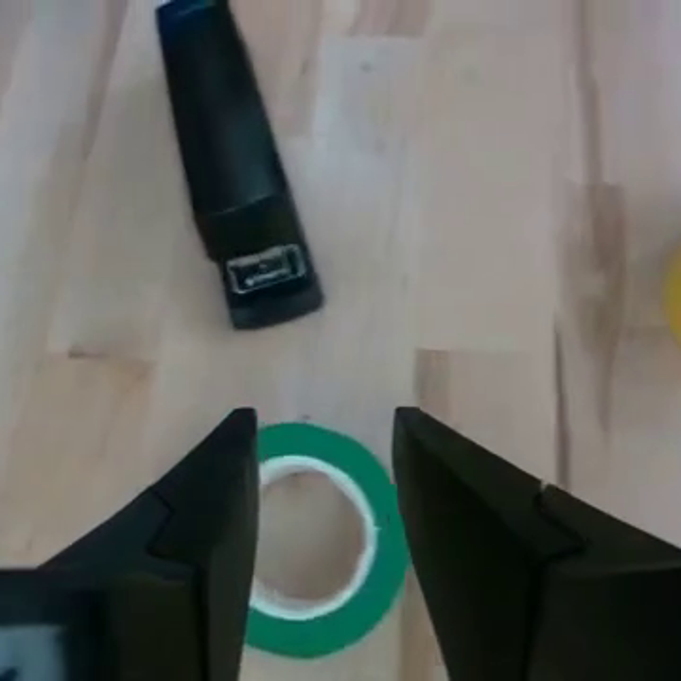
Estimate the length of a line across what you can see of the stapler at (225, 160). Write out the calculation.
Physical size ≈ 2.6 cm
Endpoints: (186, 173), (274, 146)
Apparent size = √((274 − 186)² + (173 − 146)²) = 92 px
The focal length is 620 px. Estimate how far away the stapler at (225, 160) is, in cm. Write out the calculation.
Distance = focal length × physical size / apparent size = 620 × 2.6 / 92 = 17.5 cm
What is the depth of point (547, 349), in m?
0.196
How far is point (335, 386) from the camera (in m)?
0.202
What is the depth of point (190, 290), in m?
0.219
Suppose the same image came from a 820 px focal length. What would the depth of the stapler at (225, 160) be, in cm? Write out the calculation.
Distance = focal length × physical size / apparent size = 820 × 2.6 / 92 = 23.2 cm
